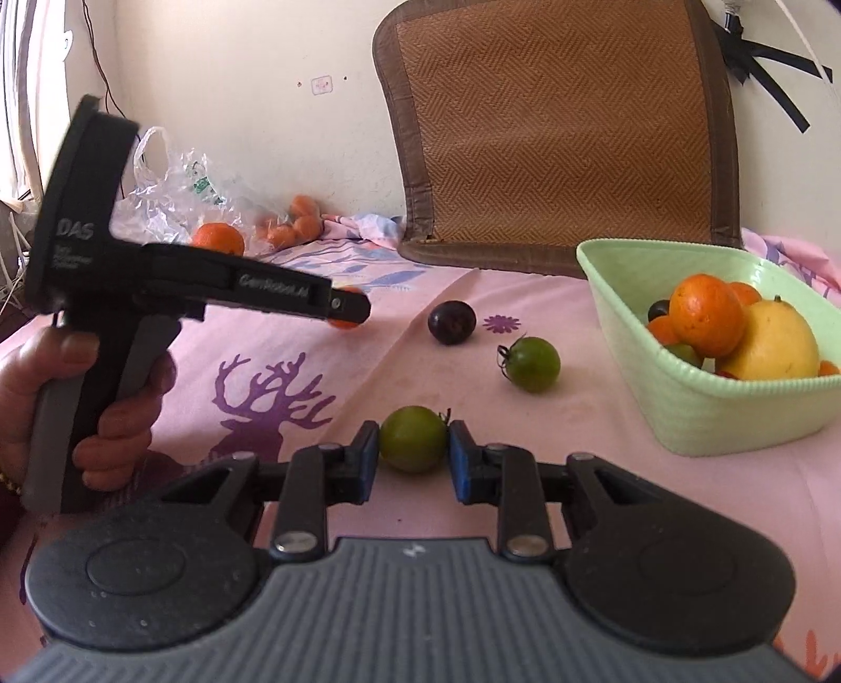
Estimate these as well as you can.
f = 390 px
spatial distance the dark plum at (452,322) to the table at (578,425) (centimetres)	10.0
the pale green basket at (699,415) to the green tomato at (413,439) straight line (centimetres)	10.8
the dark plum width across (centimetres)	2.9
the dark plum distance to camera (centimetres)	23.8
